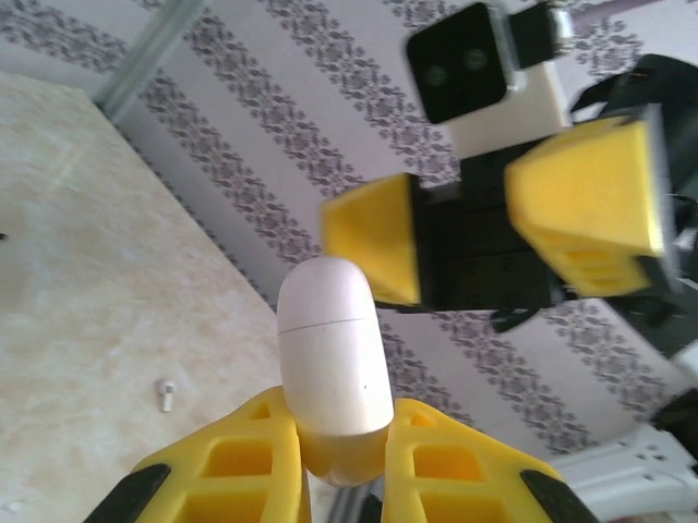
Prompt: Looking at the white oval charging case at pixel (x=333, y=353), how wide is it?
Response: I'd say 20 millimetres.

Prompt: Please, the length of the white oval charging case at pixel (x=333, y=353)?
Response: Somewhere around 44 millimetres.

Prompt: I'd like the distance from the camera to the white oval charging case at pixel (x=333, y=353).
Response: Estimated at 76 millimetres.

